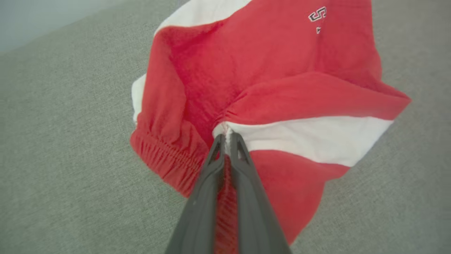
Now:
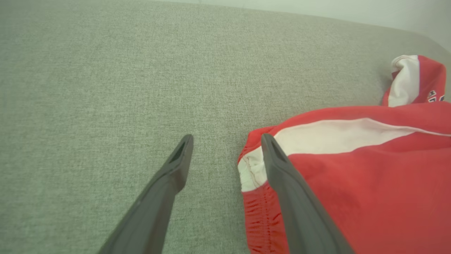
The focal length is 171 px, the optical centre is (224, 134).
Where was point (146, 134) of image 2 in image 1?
[70, 206]
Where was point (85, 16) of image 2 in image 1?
out of view
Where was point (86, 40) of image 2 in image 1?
out of view
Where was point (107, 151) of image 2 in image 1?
[43, 236]
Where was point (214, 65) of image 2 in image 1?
[119, 92]
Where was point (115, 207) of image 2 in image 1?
out of view
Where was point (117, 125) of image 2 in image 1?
[42, 207]
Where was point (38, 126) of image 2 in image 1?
out of view
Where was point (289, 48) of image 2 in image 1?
hidden
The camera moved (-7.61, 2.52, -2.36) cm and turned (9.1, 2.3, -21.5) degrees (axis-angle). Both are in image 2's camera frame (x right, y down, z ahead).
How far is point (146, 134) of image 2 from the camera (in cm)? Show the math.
Same point in image 1: (70, 206)
Lens distortion: too large to triangulate
Depth by eye ≈ 13.8 cm
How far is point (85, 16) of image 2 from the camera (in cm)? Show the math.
Same point in image 1: out of view, so can't triangulate
Depth by eye ≈ 19.3 cm
